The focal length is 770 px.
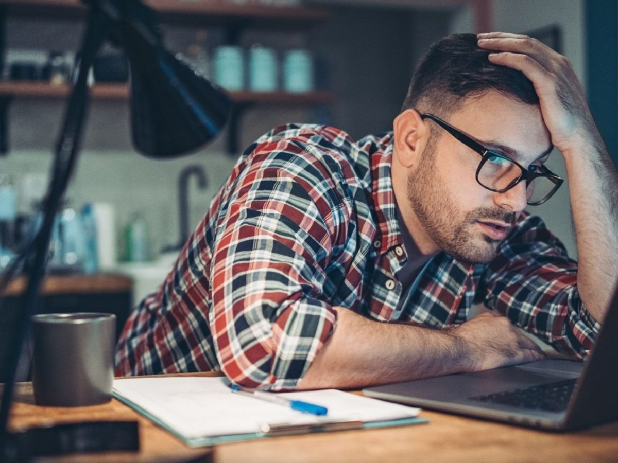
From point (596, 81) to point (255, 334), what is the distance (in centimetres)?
284

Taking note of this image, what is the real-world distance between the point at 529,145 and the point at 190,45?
2.82 meters

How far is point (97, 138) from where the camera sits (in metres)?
3.75

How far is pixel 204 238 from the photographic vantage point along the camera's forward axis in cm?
144

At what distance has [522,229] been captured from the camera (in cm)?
163

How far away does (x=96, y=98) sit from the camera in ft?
11.5

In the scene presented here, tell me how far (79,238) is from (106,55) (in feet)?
2.78

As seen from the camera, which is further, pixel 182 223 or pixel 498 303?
pixel 182 223

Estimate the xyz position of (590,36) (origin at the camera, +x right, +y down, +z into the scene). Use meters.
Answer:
(1.25, -0.86, 3.42)

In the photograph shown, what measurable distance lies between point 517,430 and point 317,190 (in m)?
0.53

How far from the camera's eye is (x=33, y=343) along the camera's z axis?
3.05 feet

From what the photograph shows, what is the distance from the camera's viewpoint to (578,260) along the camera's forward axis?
4.68 ft

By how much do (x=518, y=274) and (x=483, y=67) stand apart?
45 centimetres

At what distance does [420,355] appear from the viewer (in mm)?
1079

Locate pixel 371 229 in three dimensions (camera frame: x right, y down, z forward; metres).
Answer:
(0.11, 0.00, 1.36)

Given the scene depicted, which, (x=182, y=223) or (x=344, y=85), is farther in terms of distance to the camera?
(x=344, y=85)

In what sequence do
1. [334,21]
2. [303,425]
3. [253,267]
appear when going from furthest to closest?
[334,21], [253,267], [303,425]

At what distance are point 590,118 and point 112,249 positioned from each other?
2564mm

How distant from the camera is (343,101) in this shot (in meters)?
5.67

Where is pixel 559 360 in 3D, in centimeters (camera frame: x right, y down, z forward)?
(41, 21, 126)

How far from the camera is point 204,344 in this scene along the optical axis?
4.71 ft

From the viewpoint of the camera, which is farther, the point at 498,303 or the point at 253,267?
the point at 498,303

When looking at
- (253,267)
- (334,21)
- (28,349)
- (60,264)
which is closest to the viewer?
(253,267)
